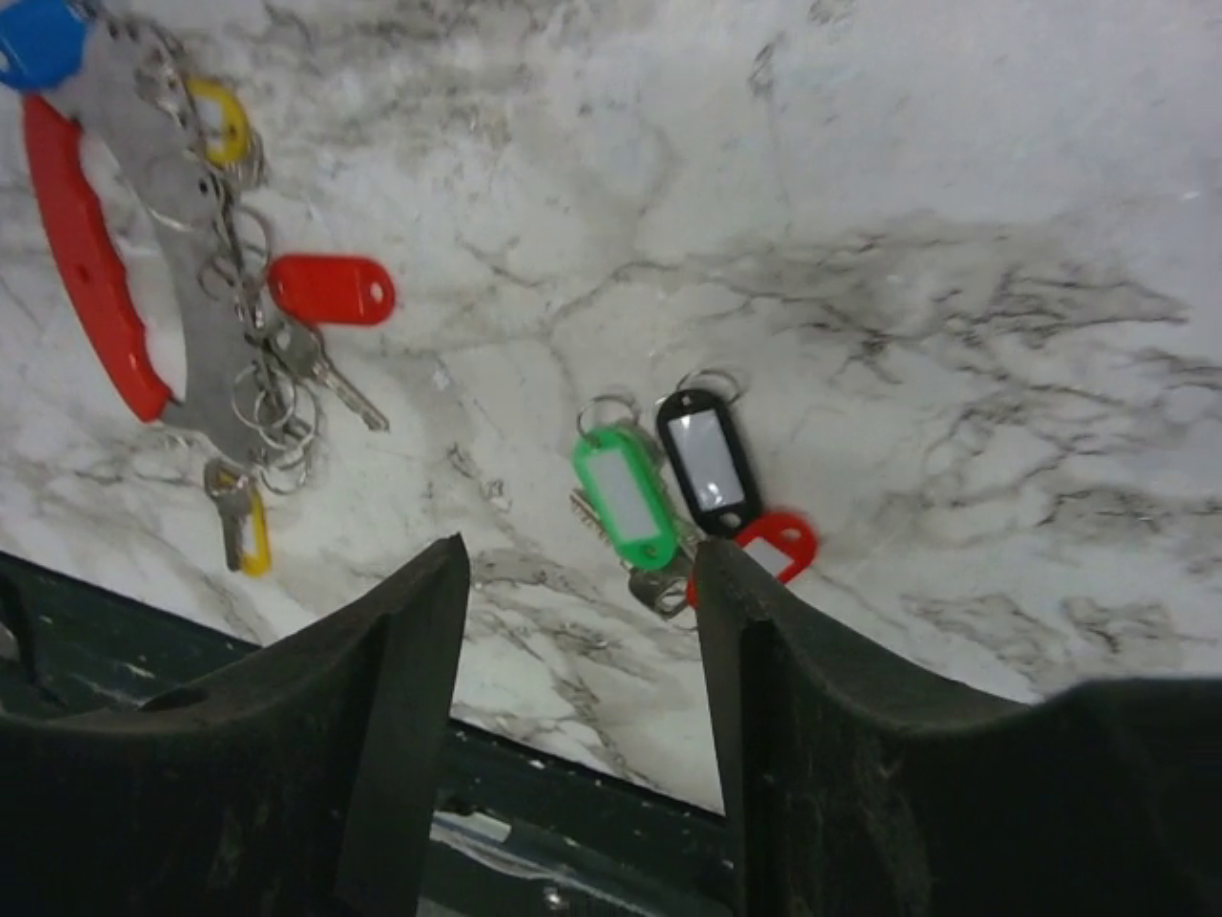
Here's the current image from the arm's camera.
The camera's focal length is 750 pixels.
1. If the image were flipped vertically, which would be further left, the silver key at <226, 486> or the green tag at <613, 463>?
The silver key.
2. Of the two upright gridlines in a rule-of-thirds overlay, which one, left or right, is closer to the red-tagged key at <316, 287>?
Left.
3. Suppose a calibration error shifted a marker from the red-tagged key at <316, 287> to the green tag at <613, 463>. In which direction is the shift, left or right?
Right.
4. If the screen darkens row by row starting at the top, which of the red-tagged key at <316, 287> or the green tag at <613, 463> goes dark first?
The red-tagged key.
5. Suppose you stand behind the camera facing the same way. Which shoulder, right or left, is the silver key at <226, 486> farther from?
Right.
